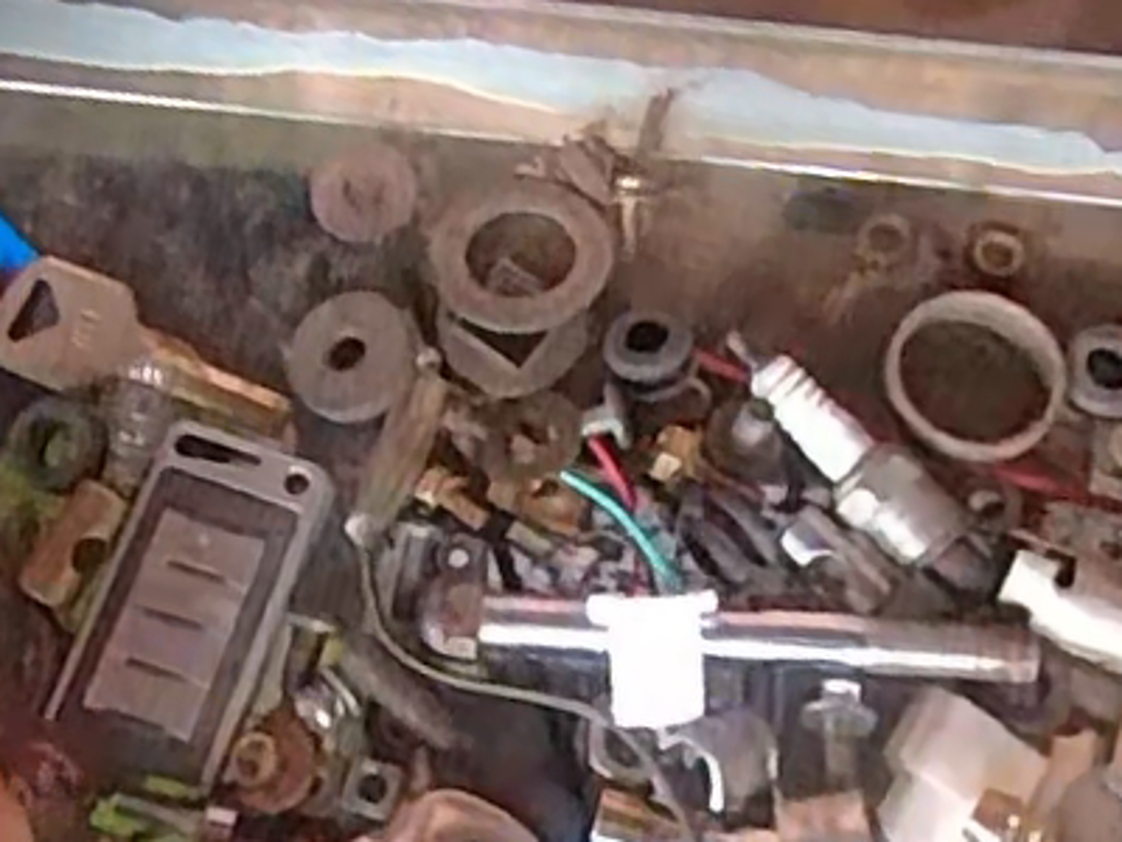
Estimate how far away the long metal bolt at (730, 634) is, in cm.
25.7
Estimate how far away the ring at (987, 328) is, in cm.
27.3
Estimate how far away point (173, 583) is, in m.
0.264
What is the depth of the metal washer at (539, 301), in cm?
28.9
